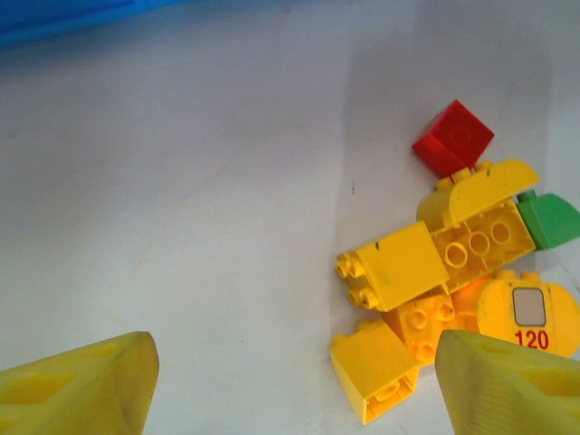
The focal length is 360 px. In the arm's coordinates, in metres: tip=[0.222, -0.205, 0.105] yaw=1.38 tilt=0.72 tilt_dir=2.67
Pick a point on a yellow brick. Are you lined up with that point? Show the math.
Yellow brick: at (375, 367)
Spot straight below the gripper: (253, 328)
Gap right in the picture ≈ 0.054 m
Gap up in the picture ≈ -0.017 m
Picture right, in the arm's axes = (cos(yaw), sin(yaw)) = (cos(1.38), sin(1.38)) = (0.190, 0.982)
Picture up, in the arm's axes = (-sin(yaw), cos(yaw)) = (-0.982, 0.190)
Move = gap right * picture right + gap up * picture up = 0.054 * (0.190, 0.982) + (-0.017) * (-0.982, 0.190) = (0.027, 0.050) m
New position = tip + move = (0.222, -0.205) + (0.027, 0.050) = (0.249, -0.155) m
Length of the move = sqrt(0.027^2 + 0.050^2) = 0.057 m
Lined up (within 0.02 m)? 0.057 >= 0.02, so no
